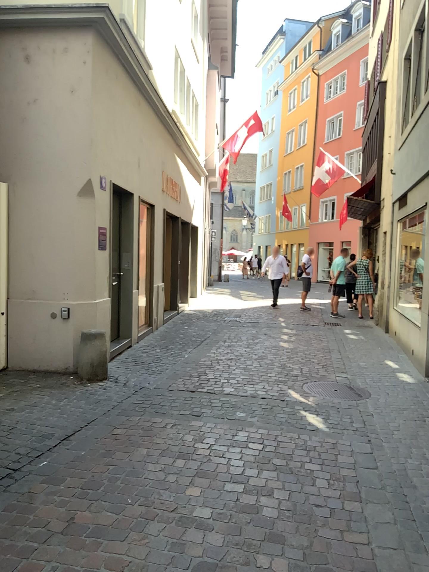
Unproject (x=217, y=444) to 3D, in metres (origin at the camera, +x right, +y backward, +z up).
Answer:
(0.01, -3.59, -1.20)

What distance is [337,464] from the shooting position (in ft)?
11.0

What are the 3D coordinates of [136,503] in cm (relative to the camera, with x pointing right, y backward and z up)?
(-45, -269, -123)

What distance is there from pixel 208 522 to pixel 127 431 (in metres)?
1.42

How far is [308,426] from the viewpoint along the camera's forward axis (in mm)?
4070

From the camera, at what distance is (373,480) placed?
313 cm

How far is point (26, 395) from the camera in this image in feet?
15.2

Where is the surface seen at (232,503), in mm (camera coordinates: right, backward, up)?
(97, -2746, -1253)

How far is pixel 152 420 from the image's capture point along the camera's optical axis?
407cm

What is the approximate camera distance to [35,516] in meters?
2.54

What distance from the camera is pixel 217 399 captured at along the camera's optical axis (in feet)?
15.5

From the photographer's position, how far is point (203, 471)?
313cm

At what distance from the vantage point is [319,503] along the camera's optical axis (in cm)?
281

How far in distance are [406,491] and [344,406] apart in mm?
1660
